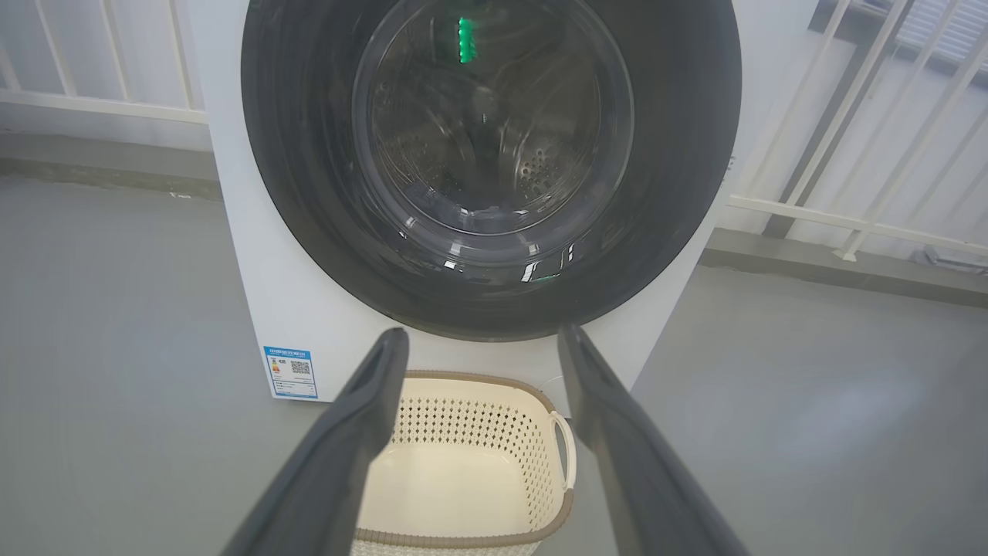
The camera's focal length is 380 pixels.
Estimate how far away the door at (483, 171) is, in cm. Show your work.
True size ≈ 45.4 cm
Edge pixels: (259, 171), (723, 171)
Size in pixels = 723 − 259 = 464 px
Distance from the camera = focal length × true size ÷ size in pixels = 380 × 45.4 ÷ 464 = 37.2 cm
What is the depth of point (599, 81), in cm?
36.0
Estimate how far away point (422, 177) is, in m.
0.433
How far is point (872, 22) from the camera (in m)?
1.060
